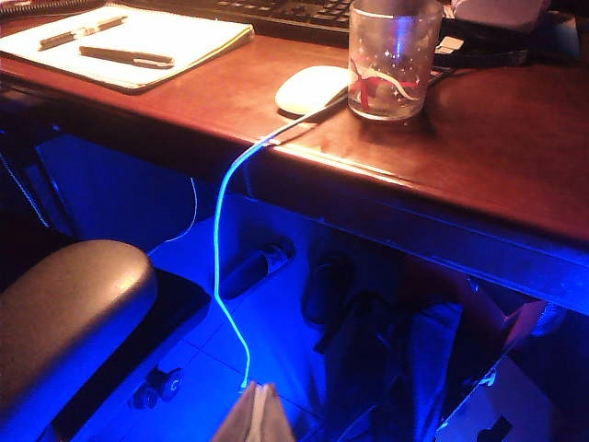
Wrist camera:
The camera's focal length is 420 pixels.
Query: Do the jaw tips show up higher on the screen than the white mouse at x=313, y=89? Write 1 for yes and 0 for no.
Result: 0
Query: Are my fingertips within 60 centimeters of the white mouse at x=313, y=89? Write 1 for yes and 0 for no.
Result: 1
